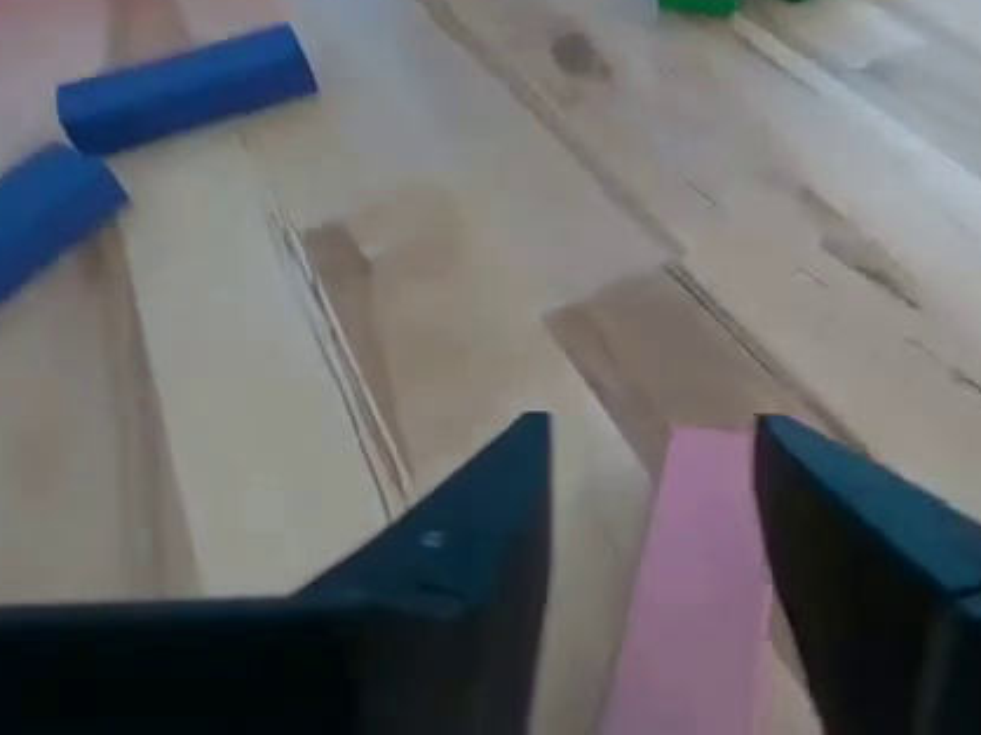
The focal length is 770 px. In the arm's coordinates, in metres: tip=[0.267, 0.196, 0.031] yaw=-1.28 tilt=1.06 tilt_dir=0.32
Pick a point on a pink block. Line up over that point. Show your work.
Pink block: at (700, 571)
Spot straight below the gripper: (670, 564)
Gap right in the image ≈ 0.005 m
Gap up in the image ≈ -0.001 m
Image right, in the arm's axes = (cos(yaw), sin(yaw)) = (cos(-1.28), sin(-1.28)) = (0.287, -0.958)
Image up, in the arm's axes = (-sin(yaw), cos(yaw)) = (0.958, 0.287)
Move = gap right · image right + gap up · image up = 0.005 · (0.287, -0.958) + (-0.001) · (0.958, 0.287) = (0.000, -0.005) m
Target = tip + move = (0.267, 0.196) + (0.000, -0.005) = (0.267, 0.191) m
Distance to move = √(0.000² + (-0.005)²) = 0.005 m
Lined up before the move (within 0.02 m)? 0.005 < 0.02, so yes
